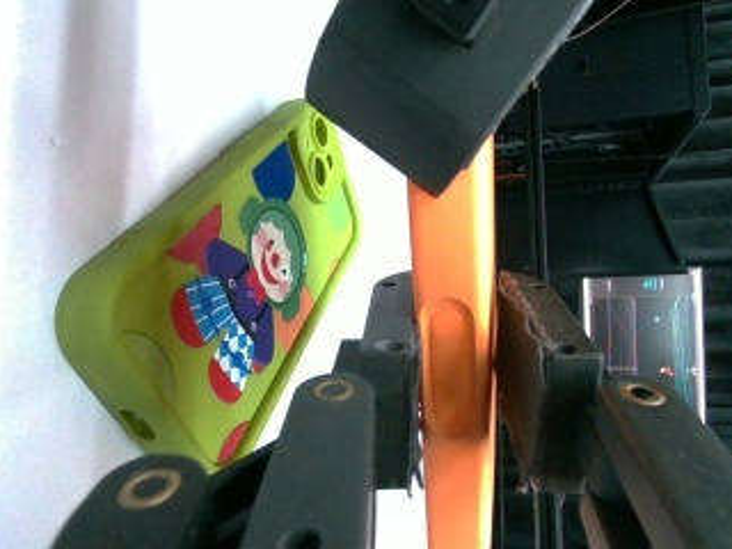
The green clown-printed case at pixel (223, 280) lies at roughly 15.5 cm from the camera.
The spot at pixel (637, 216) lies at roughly 140.9 cm from the camera.
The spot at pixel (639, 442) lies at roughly 5.5 cm from the camera.
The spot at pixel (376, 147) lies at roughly 6.7 cm from the camera.
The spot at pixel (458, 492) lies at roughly 8.4 cm from the camera.
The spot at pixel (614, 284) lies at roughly 131.7 cm from the camera.
